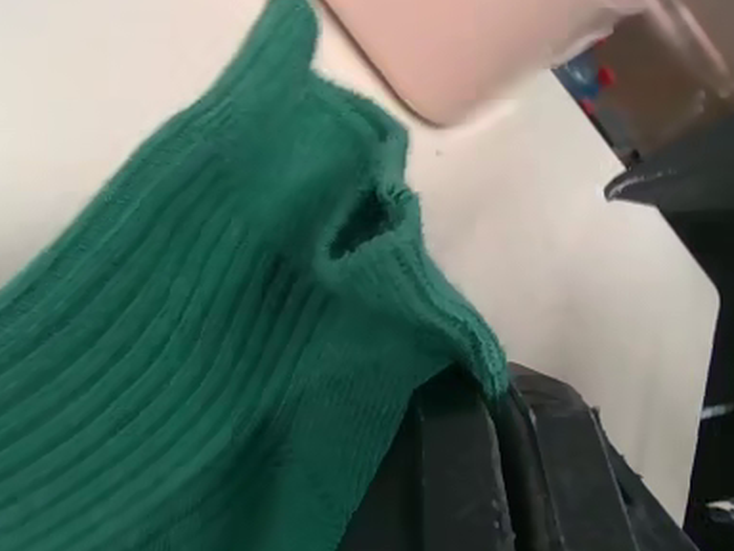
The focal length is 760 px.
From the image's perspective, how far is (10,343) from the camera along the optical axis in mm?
92

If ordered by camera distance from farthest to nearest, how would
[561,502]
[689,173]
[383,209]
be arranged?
[689,173], [383,209], [561,502]

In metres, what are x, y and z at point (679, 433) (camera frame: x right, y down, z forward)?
(0.165, 0.083, 0.380)

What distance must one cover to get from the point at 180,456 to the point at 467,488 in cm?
4.9

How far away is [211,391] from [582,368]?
0.930 ft

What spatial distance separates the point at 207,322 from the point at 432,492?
1.68 inches

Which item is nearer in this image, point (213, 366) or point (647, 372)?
point (213, 366)

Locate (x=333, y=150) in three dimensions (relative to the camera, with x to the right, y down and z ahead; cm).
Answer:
(-0.4, -1.5, 9.2)

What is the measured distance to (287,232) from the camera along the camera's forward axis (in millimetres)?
94

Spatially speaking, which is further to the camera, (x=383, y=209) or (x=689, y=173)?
(x=689, y=173)

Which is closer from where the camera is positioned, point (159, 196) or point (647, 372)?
point (159, 196)

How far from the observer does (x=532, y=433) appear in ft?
0.225

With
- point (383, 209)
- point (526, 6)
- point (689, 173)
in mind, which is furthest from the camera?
point (526, 6)

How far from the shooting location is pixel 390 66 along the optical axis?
36.0cm

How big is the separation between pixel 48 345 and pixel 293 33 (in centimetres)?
4.9

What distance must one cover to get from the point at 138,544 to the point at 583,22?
30.5 cm

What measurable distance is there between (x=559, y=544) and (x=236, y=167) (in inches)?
2.20

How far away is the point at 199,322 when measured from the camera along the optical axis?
0.094 m

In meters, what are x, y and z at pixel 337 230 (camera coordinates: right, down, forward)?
(-0.003, -0.005, 0.088)

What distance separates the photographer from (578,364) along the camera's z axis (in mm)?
349

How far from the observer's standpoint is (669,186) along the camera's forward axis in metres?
0.172

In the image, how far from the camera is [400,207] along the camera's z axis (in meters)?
0.082

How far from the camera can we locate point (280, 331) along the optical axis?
96mm
